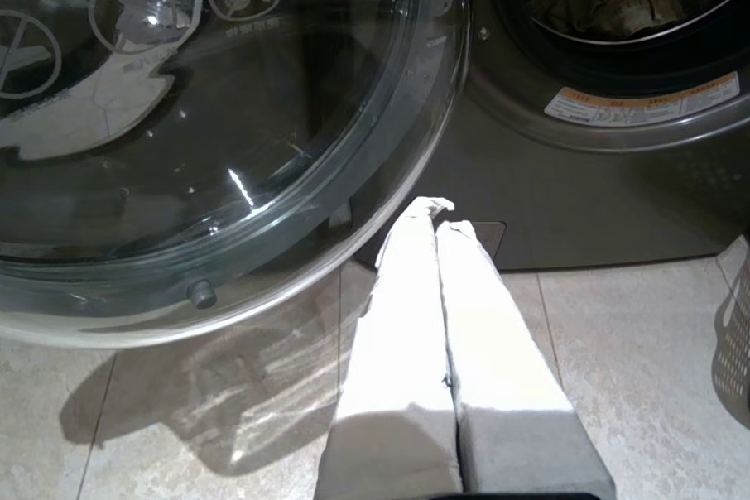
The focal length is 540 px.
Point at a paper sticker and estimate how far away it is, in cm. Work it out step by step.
Pixel: (588, 110)
Edge pixels: (544, 111), (738, 94)
Size in pixels = √((738 − 544)² + (111 − 94)²) = 195 px
Physical size ≈ 24.4 cm
Distance = focal length × physical size / size in pixels = 540 × 24.4 / 195 = 67.6 cm
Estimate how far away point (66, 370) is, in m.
0.798
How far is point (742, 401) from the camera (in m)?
0.794
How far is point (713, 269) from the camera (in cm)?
93.1
